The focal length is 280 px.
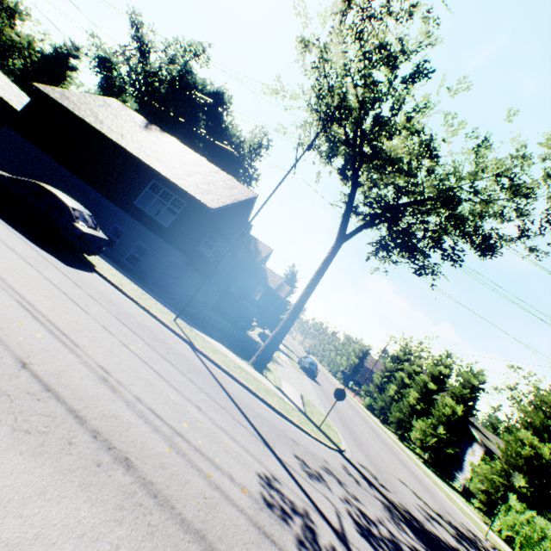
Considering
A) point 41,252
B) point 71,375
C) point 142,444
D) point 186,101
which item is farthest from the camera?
point 186,101

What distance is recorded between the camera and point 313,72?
60.4ft

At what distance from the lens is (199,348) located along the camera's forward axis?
10.2 metres

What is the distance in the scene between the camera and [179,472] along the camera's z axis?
12.9 feet

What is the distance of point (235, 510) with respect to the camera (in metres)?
3.98

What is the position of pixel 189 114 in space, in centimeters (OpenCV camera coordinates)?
(-1246, -2347, 4006)

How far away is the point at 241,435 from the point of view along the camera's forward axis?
6.28 metres

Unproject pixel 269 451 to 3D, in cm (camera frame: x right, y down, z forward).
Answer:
(-13, 414, 648)

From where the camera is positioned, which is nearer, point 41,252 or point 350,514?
point 350,514

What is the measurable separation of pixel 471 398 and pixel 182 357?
29519mm

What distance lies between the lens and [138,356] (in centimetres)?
640

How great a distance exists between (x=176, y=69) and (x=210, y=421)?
51.8 meters

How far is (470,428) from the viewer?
28.1 m

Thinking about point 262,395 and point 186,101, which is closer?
point 262,395

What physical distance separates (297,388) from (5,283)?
14.8 metres

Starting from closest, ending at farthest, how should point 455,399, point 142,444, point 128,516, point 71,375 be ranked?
point 128,516 < point 142,444 < point 71,375 < point 455,399

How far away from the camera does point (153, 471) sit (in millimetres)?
3635

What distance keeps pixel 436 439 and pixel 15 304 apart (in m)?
33.0

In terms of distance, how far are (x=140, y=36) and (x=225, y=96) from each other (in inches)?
510

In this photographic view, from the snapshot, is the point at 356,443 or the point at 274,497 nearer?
the point at 274,497

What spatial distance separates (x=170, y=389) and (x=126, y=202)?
1602 centimetres

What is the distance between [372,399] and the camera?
4172 cm

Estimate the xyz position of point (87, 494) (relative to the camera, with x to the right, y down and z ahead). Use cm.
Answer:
(-191, 223, 280)
